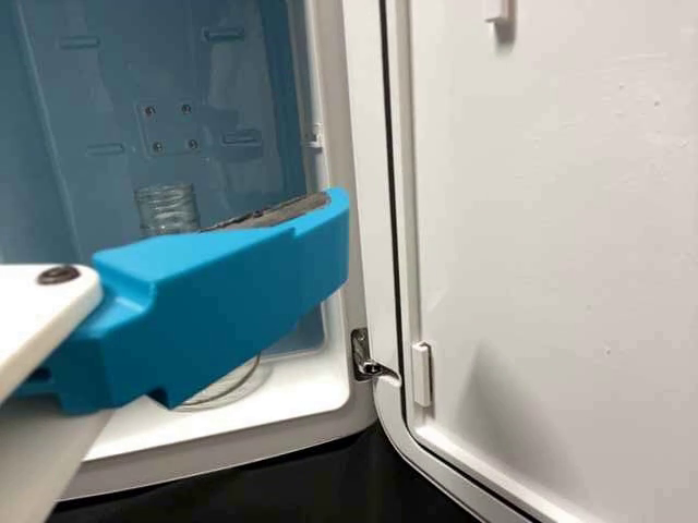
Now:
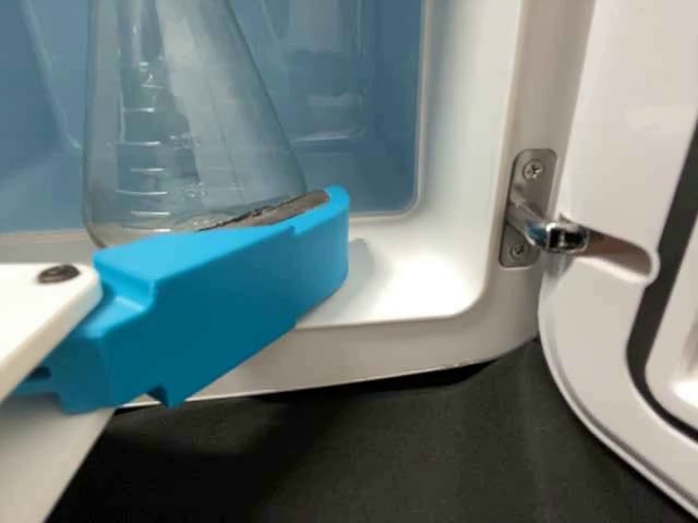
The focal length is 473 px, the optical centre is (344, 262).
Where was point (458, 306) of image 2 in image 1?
[339, 404]
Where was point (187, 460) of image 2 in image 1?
[204, 505]
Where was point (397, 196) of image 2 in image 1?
[314, 339]
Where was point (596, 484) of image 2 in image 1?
[400, 483]
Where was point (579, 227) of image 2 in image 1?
[377, 363]
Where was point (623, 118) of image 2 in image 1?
[378, 320]
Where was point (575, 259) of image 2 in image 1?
[379, 377]
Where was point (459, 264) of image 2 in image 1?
[340, 381]
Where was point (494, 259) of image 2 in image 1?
[352, 377]
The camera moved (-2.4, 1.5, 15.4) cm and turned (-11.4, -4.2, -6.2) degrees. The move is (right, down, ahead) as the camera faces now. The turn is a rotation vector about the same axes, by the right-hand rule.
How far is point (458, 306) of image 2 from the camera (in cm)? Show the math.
Same point in image 1: (339, 404)
Lens distortion: small
Corrected for the turn = (339, 404) rotated by (11.4, 4.2, 6.2) degrees = (364, 307)
Parallax in x = 364 - 458 = -94 px
Pixels from centre = 364 - 344 = 20 px
Depth = (focal length * move right - pixels from centre * move ahead) / parallax = (473 * (-2.4) - 20 * 15.4) / (-94) = (-1135.2 - 308) / (-94) = -1443.2 / (-94) = 15.4 cm
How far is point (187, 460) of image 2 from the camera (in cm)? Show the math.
Same point in image 1: (204, 505)
Lens distortion: small
Corrected for the turn = (204, 505) rotated by (11.4, 4.2, 6.2) degrees = (231, 380)
Parallax in y = 380 - 460 = -80 px
Pixels from centre = 380 - 262 = 118 px
Depth = (focal length * move down - pixels from centre * move ahead) / parallax = (473 * 1.5 - 118 * 15.4) / (-80) = (709.5 - 1817.2) / (-80) = -1107.7 / (-80) = 13.8 cm
